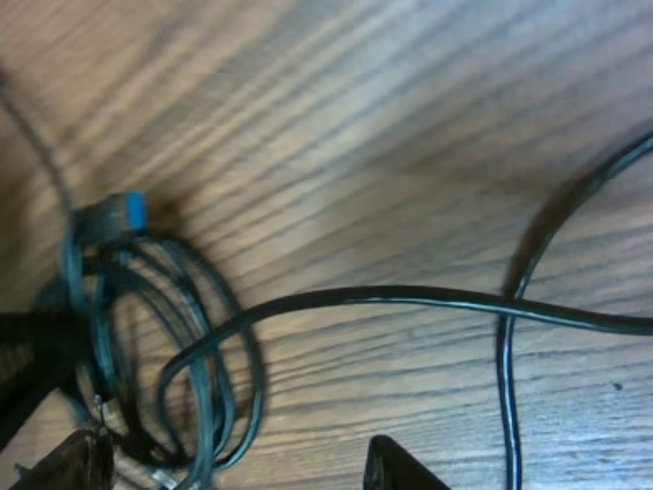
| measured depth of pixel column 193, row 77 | 20 cm |
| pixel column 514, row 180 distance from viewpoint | 18 cm |
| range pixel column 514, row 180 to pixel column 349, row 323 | 7 cm |
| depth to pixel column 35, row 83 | 22 cm |
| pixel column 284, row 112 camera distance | 19 cm |
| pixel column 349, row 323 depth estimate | 21 cm |
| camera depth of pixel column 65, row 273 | 22 cm |
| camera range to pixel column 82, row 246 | 21 cm |
